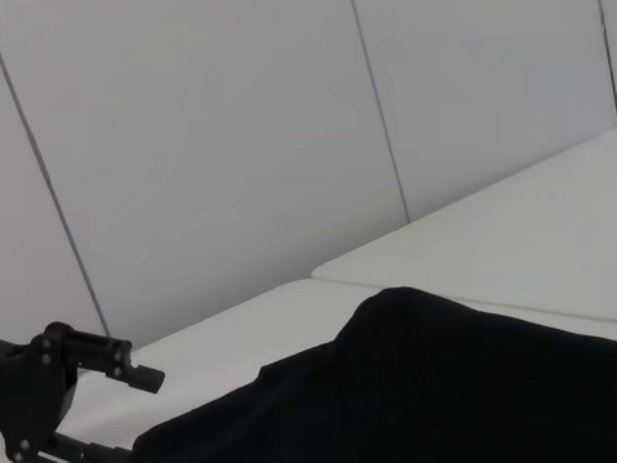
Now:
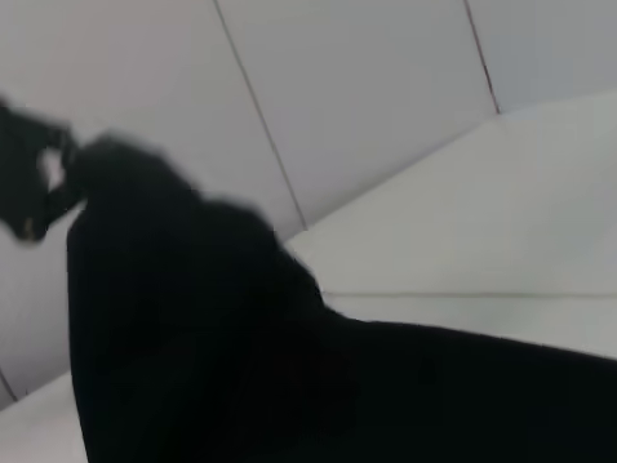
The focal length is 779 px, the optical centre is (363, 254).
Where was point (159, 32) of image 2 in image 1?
[291, 16]
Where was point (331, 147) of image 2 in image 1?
[444, 145]
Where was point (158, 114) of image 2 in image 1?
[281, 96]
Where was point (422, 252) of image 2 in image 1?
[533, 264]
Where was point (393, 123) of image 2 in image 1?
[510, 126]
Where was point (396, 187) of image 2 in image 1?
[507, 192]
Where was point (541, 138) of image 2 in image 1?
out of view
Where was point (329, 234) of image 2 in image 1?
[435, 233]
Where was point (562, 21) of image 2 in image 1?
out of view
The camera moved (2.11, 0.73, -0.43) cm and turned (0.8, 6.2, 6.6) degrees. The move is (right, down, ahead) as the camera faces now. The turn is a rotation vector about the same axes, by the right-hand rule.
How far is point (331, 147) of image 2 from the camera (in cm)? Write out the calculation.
Same point in image 1: (444, 145)
Lens distortion: small
Corrected for the turn = (444, 145) rotated by (-0.8, -6.2, -6.6) degrees = (347, 153)
Shift in x = 347 − 331 = 16 px
Pixels from centre = 347 − 363 = -16 px
Depth = (focal length × move right − pixels from centre × move ahead) / shift = (779 × 2.11 − (-16) × (-0.43)) / 16 = (1643.69 − 6.88) / 16 = 1636.81 / 16 = 102.3 cm
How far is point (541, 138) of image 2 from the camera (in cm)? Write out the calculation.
Same point in image 1: out of view, so can't triangulate
Estimated depth ≈ 95.5 cm
